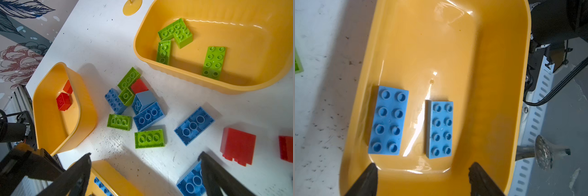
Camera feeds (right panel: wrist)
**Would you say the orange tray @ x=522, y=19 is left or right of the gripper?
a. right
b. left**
a

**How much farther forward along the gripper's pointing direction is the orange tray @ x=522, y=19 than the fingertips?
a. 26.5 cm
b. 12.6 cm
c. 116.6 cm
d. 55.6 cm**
b

